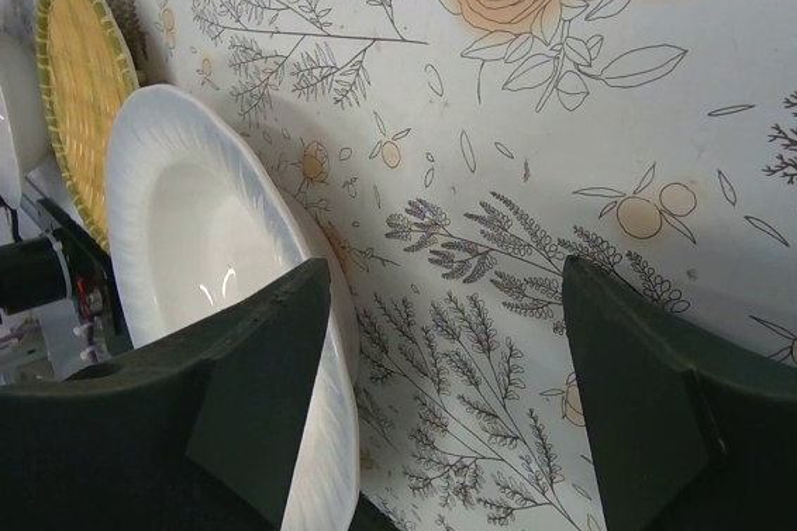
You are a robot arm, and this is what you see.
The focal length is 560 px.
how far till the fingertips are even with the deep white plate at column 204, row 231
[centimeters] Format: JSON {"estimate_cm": 8.2}
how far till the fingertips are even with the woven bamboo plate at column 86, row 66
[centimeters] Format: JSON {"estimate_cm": 20.8}
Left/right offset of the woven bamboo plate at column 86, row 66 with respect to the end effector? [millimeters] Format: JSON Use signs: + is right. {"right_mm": -233}
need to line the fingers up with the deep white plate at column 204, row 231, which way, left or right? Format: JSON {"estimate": "left"}
